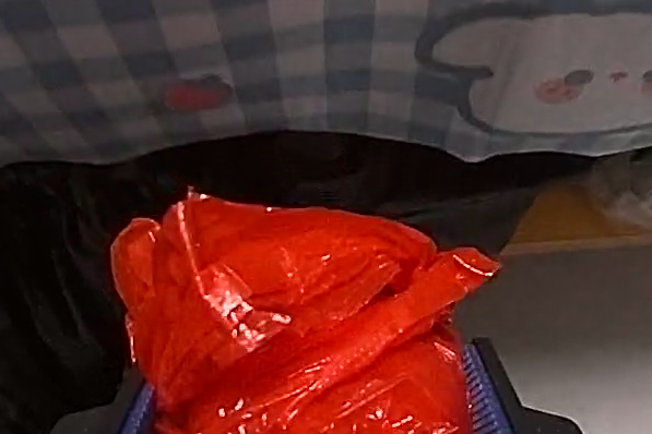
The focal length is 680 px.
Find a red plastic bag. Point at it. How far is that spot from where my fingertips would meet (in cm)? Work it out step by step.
Where the fingertips would meet: pixel (329, 377), depth ≈ 12.9 cm
Red plastic bag: pixel (297, 346), depth ≈ 9.8 cm
Forward = object depth − fingertip depth = 9.8 − 12.9 = -3.1 cm
Right of the fingertips ≈ -0.5 cm
Down from the fingertips ≈ -1.4 cm
Total distance = √(forward² + right² + down²) = √((-3.1)² + (-0.5)² + (-1.4)²) = 3.4 cm
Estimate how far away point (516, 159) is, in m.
0.329
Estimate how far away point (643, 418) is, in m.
0.479
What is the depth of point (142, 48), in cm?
18.5
